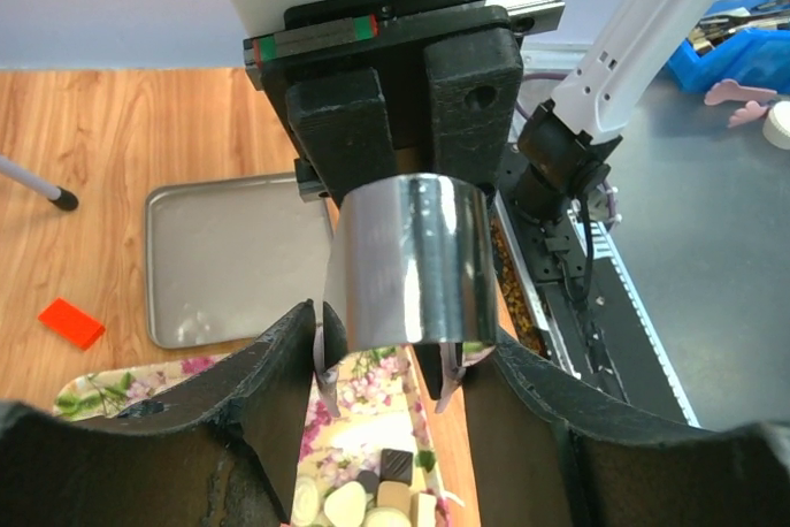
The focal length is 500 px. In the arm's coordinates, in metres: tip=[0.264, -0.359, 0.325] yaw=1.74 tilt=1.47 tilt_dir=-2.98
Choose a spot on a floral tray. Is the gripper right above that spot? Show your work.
Floral tray: pixel (381, 422)
Spot straight below the gripper: (352, 480)
Offset right in the picture ≈ 0.022 m
Offset up in the picture ≈ 0.048 m
Picture right, in the arm's axes = (cos(yaw), sin(yaw)) = (cos(1.74), sin(1.74)) = (-0.168, 0.986)
Picture up, in the arm's axes = (-sin(yaw), cos(yaw)) = (-0.986, -0.168)
Move = offset right × picture right + offset up × picture up = 0.022 × (-0.168, 0.986) + 0.048 × (-0.986, -0.168) = (-0.051, 0.014) m
New position = tip + move = (0.264, -0.359) + (-0.051, 0.014) = (0.213, -0.345) m
Length of the move = √((-0.051)² + 0.014²) = 0.053 m
Lined up (within 0.02 m)? 0.053 ≥ 0.02, so no
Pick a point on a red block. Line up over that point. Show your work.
Red block: pixel (73, 325)
Spot straight below the gripper: (352, 480)
Offset right in the picture ≈ -0.251 m
Offset up in the picture ≈ 0.116 m
Picture right, in the arm's axes = (cos(yaw), sin(yaw)) = (cos(1.74), sin(1.74)) = (-0.168, 0.986)
Picture up, in the arm's axes = (-sin(yaw), cos(yaw)) = (-0.986, -0.168)
Move = offset right × picture right + offset up × picture up = -0.251 × (-0.168, 0.986) + 0.116 × (-0.986, -0.168) = (-0.072, -0.267) m
New position = tip + move = (0.264, -0.359) + (-0.072, -0.267) = (0.192, -0.626) m
Length of the move = √((-0.072)² + (-0.267)²) = 0.277 m
Lined up before moving (within 0.02 m)? 0.277 ≥ 0.02, so no
